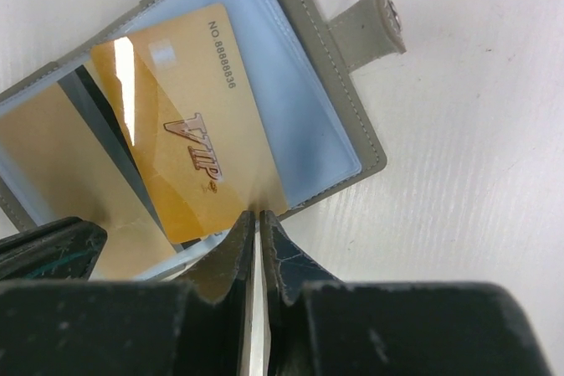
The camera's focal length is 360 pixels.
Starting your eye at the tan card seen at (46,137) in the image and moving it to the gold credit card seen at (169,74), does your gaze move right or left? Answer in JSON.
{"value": "right"}
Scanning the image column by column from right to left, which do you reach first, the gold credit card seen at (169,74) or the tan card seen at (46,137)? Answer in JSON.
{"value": "the gold credit card"}
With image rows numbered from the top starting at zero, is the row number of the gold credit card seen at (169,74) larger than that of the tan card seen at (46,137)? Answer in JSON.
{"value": "no"}
